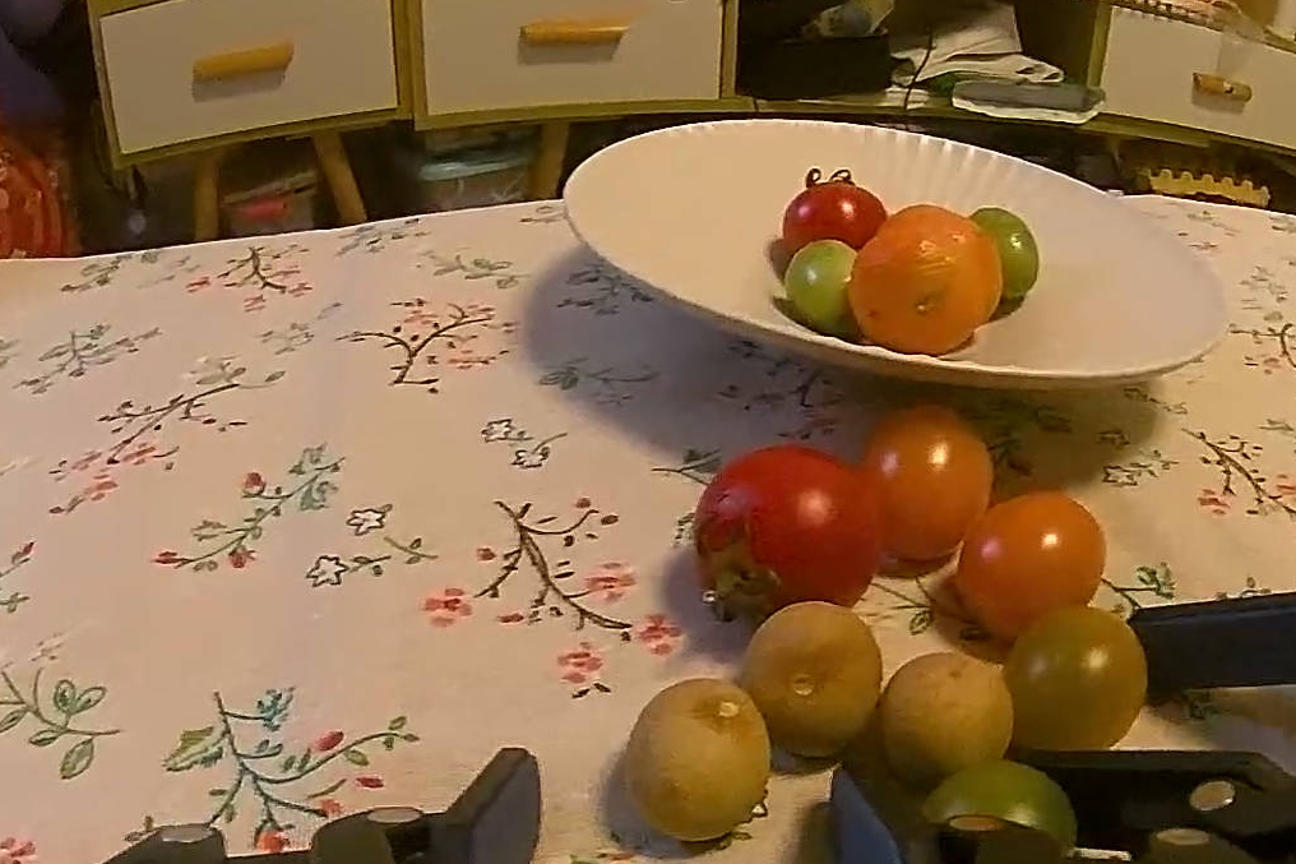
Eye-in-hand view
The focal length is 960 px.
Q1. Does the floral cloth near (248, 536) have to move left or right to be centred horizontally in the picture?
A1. right

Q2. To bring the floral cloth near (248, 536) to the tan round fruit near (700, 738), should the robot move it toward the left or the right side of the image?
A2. right

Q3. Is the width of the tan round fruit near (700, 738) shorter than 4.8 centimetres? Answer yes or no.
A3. yes

